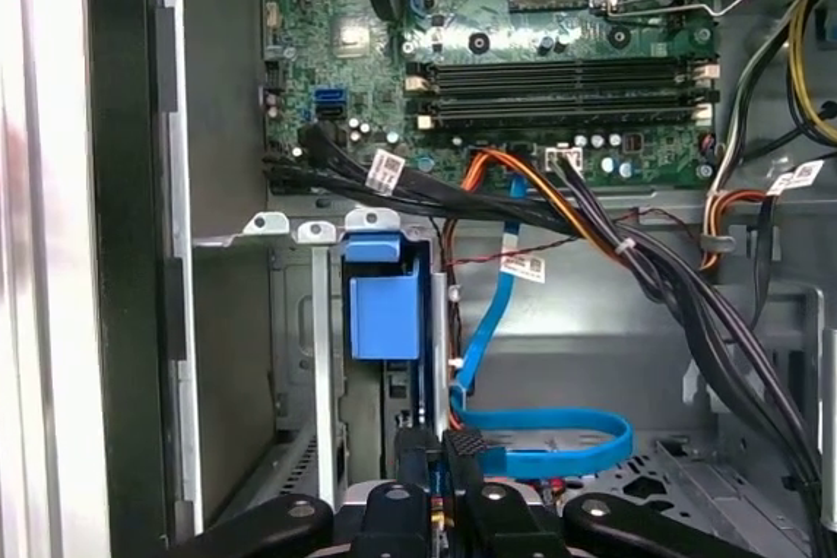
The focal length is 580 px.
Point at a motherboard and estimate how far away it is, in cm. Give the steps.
Position in the image: (441, 28)
Opposite edges: (265, 31), (715, 31)
Apparent size = 715 − 265 = 450 px
Real size ≈ 24.5 cm
Depth = focal length × real size ÷ apparent size = 580 × 24.5 ÷ 450 = 31.6 cm
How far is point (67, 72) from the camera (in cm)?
35.8
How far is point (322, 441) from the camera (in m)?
0.190
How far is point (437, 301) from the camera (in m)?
0.194
